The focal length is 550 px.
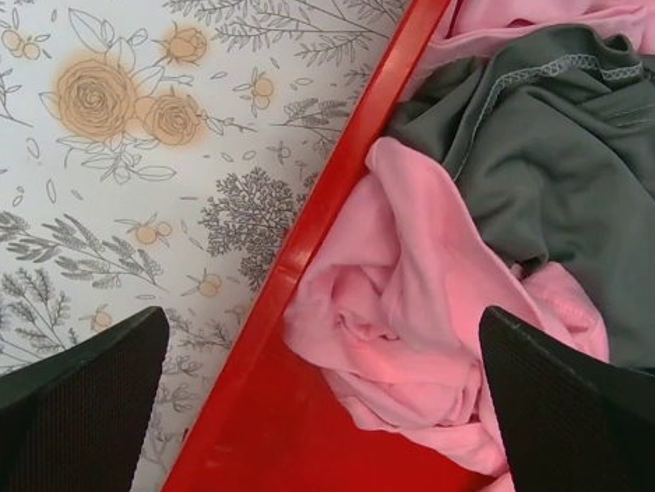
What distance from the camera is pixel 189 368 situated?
0.342m

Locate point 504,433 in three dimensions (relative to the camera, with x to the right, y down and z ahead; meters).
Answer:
(0.042, 0.044, 0.128)

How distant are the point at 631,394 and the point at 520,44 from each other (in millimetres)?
188

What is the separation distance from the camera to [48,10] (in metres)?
0.274

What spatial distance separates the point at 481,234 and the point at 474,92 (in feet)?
0.199

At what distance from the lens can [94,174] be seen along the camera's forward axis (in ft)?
0.986

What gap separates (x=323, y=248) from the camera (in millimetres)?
243

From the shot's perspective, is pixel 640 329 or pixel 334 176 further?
pixel 640 329

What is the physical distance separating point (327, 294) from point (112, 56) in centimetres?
16.7

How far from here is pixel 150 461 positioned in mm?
359

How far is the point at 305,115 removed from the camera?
0.302 metres

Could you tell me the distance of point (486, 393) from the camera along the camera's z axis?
1.044ft

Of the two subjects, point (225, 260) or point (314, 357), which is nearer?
point (314, 357)

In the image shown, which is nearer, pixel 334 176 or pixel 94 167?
pixel 334 176

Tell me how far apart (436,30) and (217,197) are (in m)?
0.151

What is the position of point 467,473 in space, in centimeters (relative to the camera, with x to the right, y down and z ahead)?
(9.7, 15.7, 37.7)

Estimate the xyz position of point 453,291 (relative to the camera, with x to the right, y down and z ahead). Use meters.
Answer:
(0.054, 0.019, 0.236)

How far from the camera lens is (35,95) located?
28.5 centimetres

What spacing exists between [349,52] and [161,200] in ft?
0.434

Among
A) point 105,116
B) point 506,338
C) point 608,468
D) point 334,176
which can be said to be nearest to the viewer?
point 608,468

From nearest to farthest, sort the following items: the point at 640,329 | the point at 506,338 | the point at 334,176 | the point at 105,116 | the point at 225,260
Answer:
the point at 506,338
the point at 334,176
the point at 640,329
the point at 105,116
the point at 225,260

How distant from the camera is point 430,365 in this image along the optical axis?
0.293 meters

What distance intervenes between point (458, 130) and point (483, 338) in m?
0.112
